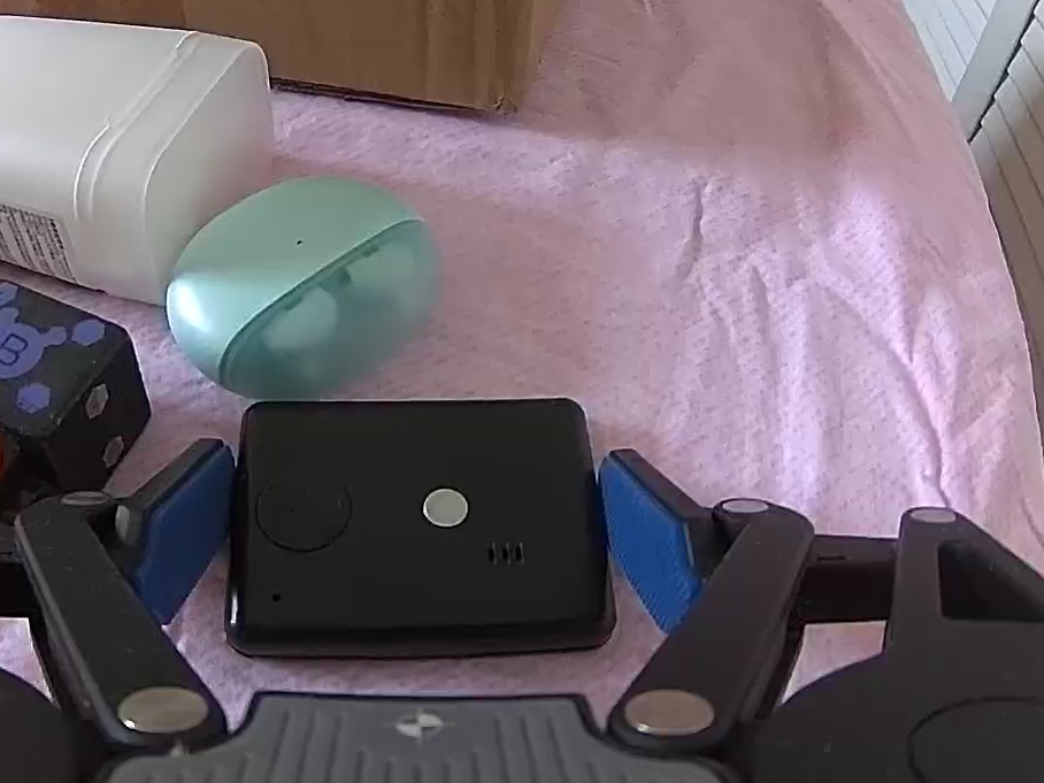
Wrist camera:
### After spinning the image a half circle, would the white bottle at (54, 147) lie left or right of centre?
right

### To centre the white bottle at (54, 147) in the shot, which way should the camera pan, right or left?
left

